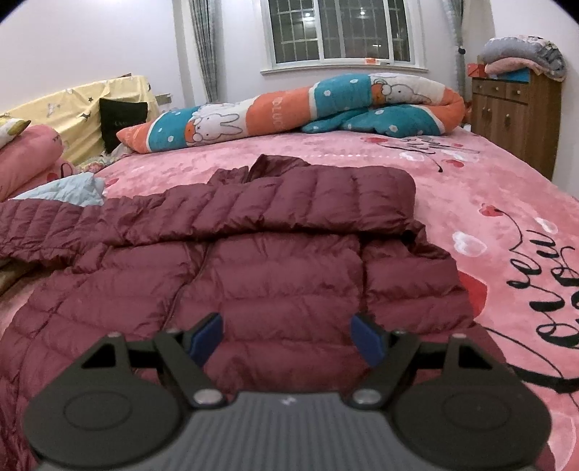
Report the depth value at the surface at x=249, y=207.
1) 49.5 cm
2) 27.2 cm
2
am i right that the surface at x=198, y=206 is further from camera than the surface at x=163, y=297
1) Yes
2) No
1
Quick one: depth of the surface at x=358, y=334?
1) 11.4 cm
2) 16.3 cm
1
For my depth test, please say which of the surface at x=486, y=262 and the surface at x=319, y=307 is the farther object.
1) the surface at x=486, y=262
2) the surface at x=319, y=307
1
